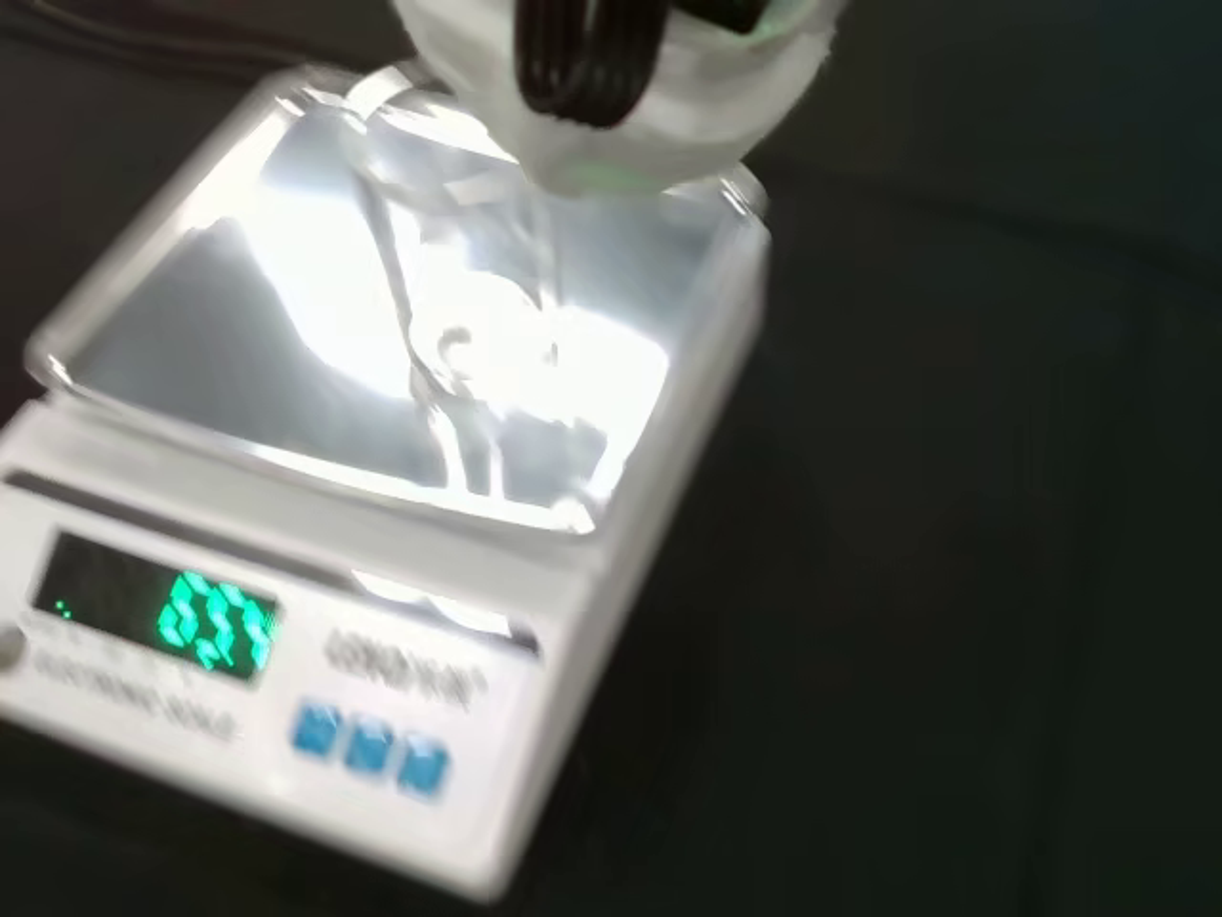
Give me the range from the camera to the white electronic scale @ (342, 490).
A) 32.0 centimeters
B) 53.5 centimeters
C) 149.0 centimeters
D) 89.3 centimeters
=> A
